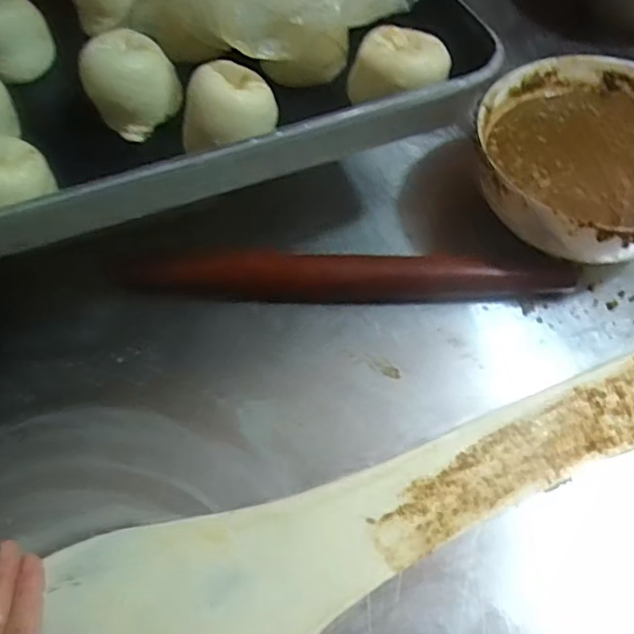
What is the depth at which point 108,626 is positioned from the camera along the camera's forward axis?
0.336 meters

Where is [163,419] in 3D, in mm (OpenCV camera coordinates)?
(-107, 71, 414)

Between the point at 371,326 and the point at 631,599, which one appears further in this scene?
the point at 371,326

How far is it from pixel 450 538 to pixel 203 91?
306mm

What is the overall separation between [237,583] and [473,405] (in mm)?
192

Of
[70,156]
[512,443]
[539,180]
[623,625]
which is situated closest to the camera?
[623,625]

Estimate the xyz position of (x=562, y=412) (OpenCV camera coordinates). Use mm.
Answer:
(165, 65, 403)

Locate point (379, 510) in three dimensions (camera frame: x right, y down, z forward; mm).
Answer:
(39, 121, 372)

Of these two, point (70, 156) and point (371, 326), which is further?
point (70, 156)

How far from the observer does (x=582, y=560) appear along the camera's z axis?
35.6cm

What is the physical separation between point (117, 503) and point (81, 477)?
0.101 ft

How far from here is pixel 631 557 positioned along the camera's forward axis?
1.167 ft

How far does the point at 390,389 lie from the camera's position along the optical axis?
1.382ft

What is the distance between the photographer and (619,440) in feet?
1.290

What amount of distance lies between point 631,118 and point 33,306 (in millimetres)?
489

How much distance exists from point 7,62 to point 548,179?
40.3 centimetres

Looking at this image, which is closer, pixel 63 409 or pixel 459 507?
pixel 459 507

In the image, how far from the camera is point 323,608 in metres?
0.347

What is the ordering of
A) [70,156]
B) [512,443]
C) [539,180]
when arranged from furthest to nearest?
[70,156], [539,180], [512,443]

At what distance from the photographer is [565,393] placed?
1.344 feet

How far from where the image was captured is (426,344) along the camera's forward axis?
0.442m

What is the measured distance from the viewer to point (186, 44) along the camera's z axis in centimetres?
42.6

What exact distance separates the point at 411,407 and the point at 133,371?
0.660 feet
